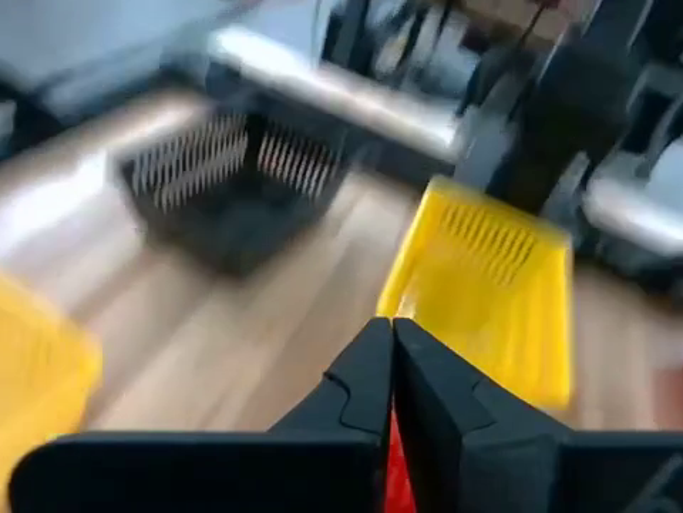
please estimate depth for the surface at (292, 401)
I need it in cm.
about 26.3 centimetres

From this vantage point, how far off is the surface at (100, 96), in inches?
about 16.3 inches

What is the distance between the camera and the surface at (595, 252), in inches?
about 16.3 inches

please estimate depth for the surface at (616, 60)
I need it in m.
about 0.332 metres

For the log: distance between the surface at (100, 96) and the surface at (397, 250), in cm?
about 29.6 centimetres

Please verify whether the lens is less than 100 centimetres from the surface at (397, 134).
yes

